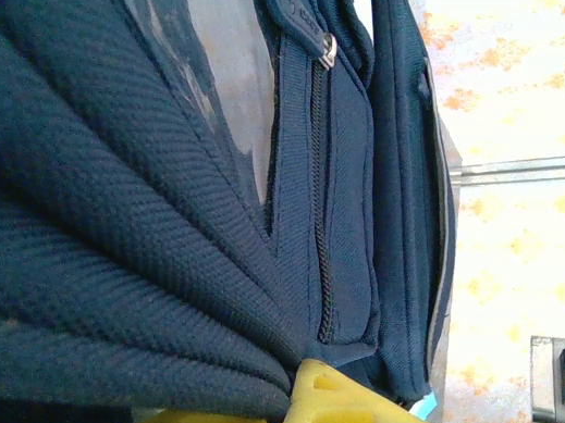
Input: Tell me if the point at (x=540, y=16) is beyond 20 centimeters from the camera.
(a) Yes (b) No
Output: (a) Yes
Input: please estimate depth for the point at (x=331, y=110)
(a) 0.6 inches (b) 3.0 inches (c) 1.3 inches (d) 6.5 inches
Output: (d) 6.5 inches
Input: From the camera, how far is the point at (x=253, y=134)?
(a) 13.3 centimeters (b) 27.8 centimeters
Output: (a) 13.3 centimeters
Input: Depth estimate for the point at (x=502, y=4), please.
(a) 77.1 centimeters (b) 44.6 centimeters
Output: (b) 44.6 centimeters
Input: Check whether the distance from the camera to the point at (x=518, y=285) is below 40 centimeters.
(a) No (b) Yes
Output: (a) No
